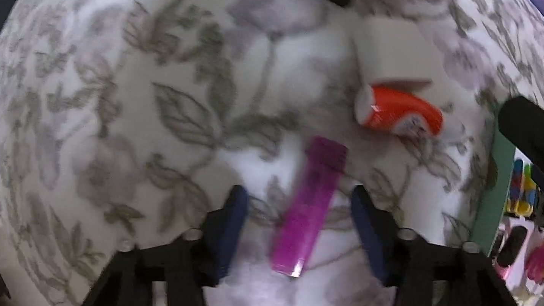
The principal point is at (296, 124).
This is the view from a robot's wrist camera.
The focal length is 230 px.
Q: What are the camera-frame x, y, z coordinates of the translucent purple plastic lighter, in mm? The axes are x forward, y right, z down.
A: (117, 4, 46)
